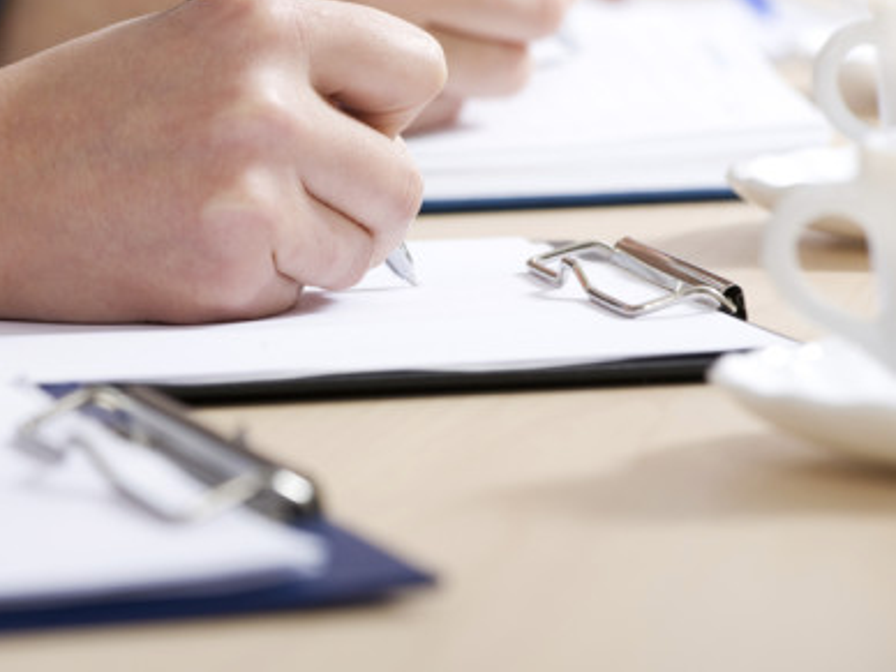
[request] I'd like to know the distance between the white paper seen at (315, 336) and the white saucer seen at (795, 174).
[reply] around 17.5 cm
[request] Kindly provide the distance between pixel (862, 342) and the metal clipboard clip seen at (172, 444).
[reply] around 15.1 cm
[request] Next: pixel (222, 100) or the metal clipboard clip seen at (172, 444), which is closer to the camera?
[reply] the metal clipboard clip seen at (172, 444)
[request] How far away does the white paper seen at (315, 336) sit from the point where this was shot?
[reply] around 66.9 cm
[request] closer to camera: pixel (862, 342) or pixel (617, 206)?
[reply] pixel (862, 342)
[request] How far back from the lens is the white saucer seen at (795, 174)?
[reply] around 77.4 cm
